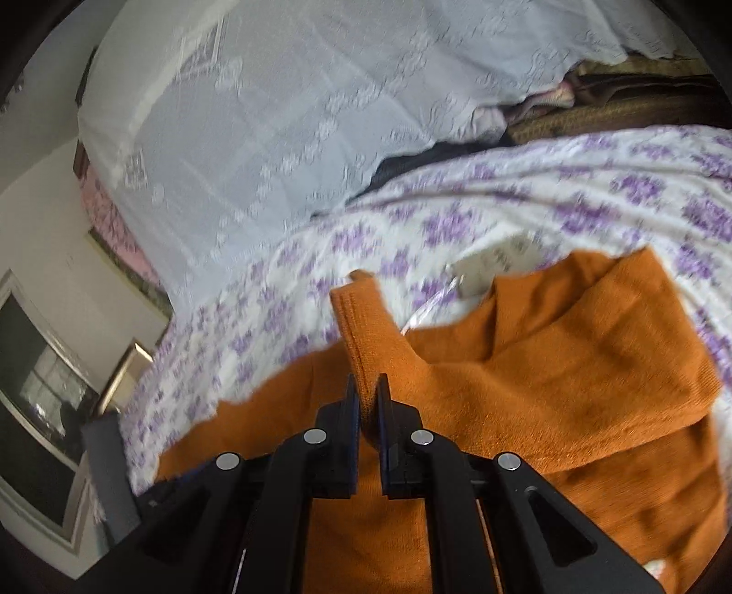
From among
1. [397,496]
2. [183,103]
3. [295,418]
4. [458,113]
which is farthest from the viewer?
[183,103]

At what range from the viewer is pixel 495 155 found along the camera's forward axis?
0.304 m

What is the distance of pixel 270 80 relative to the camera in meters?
0.414

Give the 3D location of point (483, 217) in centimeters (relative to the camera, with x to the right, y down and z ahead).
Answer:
(12.8, -10.4, 28.2)

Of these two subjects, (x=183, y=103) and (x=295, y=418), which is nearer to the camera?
(x=295, y=418)

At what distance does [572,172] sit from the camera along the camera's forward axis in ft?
0.698

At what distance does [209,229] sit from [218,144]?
10.52 inches

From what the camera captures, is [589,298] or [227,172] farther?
[227,172]

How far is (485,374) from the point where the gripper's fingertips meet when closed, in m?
0.067

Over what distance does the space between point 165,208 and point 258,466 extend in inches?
36.41

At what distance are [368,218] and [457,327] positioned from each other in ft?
0.928

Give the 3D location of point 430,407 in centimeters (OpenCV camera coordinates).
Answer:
(3.2, 4.9, 13.6)

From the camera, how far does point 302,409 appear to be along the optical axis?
23.5 cm

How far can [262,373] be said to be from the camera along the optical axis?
306mm

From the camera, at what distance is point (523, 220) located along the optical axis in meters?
0.242

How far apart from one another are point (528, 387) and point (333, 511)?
0.144 meters

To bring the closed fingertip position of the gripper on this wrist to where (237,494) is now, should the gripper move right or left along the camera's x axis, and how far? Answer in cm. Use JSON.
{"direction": "left", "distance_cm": 3.4}

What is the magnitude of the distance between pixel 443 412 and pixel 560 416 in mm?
61

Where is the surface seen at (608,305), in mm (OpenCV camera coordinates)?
(145, -3, 124)

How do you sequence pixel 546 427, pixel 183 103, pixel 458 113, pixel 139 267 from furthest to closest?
pixel 139 267
pixel 183 103
pixel 458 113
pixel 546 427

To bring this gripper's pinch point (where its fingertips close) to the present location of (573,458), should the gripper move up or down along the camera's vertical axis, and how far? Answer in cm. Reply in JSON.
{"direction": "down", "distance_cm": 3.0}

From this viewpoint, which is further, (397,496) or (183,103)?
(183,103)

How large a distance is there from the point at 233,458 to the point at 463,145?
570mm

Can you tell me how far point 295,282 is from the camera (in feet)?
1.394

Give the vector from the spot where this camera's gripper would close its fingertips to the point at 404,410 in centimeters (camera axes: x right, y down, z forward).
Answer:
(1.2, -0.2, -3.6)

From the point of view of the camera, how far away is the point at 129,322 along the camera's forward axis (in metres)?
1.206

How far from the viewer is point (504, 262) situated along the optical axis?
0.748 feet
